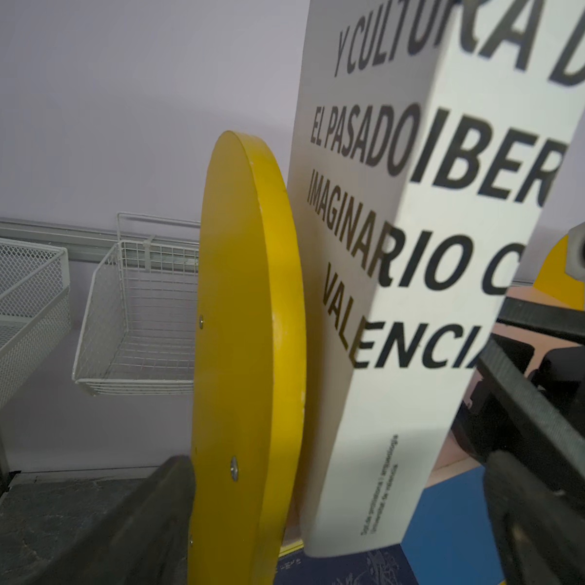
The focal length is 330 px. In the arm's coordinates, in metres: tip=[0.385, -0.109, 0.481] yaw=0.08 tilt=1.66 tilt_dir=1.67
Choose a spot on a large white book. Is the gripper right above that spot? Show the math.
Large white book: pixel (442, 94)
Going straight down, the gripper lands at: (329, 478)
Error right in the picture ~ 0.001 m
Error up in the picture ~ -0.007 m, ignoring height (the point only appears above the landing spot because of the viewpoint)
Picture right, in the arm's axes = (cos(yaw), sin(yaw)) = (cos(0.08), sin(0.08)) = (0.997, 0.080)
Picture up, in the arm's axes = (-sin(yaw), cos(yaw)) = (-0.080, 0.997)
Move = error right * picture right + error up * picture up = 0.001 * (0.997, 0.080) + (-0.007) * (-0.080, 0.997) = (0.002, -0.007) m
Goal = tip + move = (0.385, -0.109) + (0.002, -0.007) = (0.387, -0.116) m
Length of the move = sqrt(0.002**2 + (-0.007)**2) = 0.007 m
Lined up (within 0.02 m)? 0.007 < 0.02, so yes
